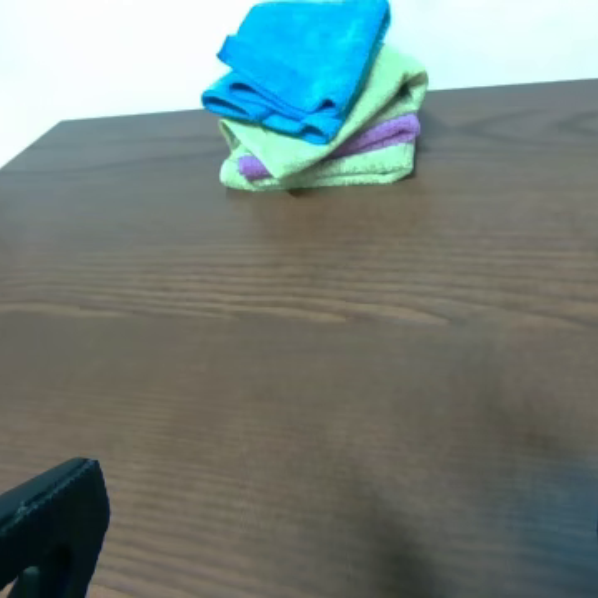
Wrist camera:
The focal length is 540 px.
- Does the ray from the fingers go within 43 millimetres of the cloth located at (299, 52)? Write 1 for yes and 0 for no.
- 0
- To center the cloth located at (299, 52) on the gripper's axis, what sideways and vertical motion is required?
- Go 4.1 centimetres left and 6.1 centimetres up.
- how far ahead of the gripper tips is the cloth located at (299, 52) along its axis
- Roughly 40.3 centimetres ahead of the tips.
